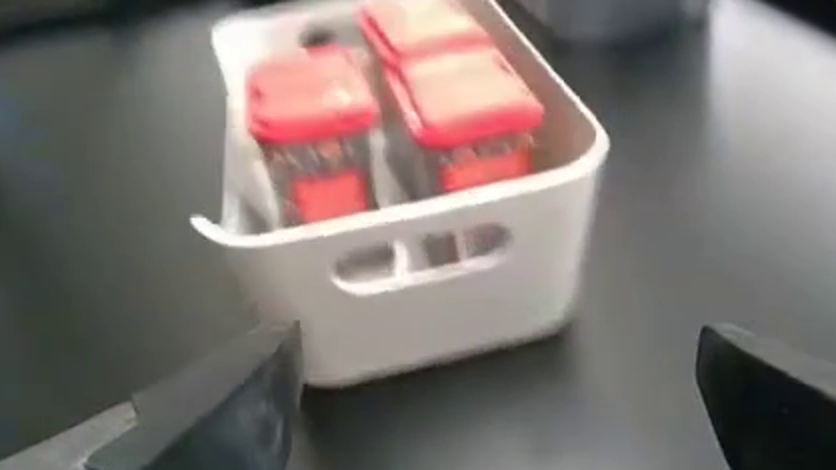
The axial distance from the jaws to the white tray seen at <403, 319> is 0.11 metres.
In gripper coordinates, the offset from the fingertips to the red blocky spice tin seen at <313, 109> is 0.06 metres left, 0.01 metres up and 0.18 metres forward.
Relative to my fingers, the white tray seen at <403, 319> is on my left.
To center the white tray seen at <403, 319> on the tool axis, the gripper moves 0.03 metres left and 0.06 metres down.
